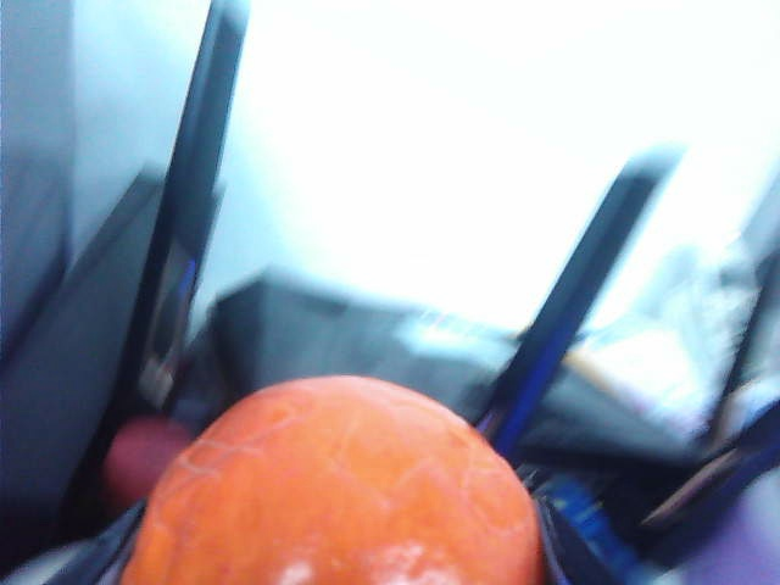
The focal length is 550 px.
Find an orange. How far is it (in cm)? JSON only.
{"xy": [335, 489], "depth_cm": 7.8}
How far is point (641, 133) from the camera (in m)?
0.484
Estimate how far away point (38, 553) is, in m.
0.191
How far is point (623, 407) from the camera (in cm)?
37.7
